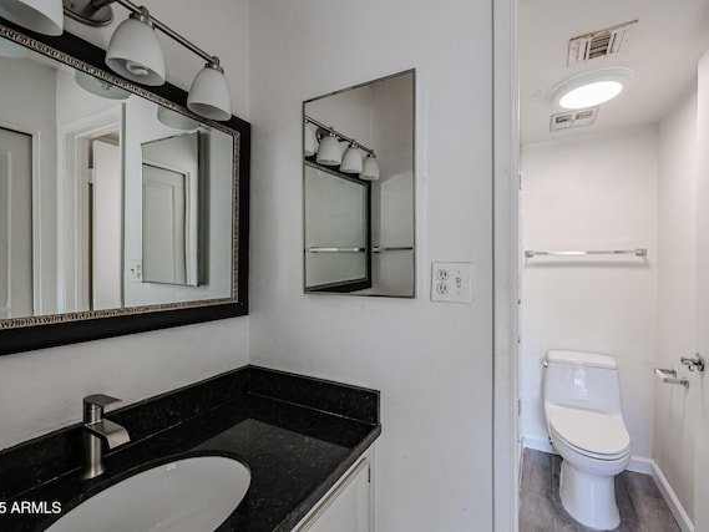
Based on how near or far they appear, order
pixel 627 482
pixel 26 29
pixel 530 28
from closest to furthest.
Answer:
pixel 26 29 → pixel 530 28 → pixel 627 482

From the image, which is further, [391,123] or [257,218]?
[257,218]

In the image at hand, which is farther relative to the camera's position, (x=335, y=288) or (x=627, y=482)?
(x=627, y=482)

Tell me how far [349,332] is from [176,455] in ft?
1.85

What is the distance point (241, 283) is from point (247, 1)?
111 cm

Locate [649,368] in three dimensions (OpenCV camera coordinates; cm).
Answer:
(196, 68, 201)

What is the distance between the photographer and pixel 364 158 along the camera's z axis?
107 centimetres

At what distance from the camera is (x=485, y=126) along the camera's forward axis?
86cm

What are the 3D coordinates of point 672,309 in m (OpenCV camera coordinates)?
(1.86, 0.25, 1.76)

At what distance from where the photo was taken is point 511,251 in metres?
0.82

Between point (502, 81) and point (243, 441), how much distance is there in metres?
1.21

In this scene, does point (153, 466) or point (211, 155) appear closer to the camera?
point (153, 466)

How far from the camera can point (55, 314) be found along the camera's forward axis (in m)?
0.77

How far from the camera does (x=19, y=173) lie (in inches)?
29.1

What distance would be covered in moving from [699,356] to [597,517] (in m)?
1.09

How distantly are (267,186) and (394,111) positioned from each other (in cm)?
56

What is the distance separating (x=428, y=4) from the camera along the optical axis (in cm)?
94

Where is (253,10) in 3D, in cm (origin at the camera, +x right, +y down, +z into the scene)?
(-39, -101, 129)

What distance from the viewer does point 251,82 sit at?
129cm

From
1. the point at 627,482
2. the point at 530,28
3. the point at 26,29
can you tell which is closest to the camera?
the point at 26,29

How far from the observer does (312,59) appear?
3.80 feet

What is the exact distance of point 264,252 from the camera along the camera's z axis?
1.26 metres

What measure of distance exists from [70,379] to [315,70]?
117cm
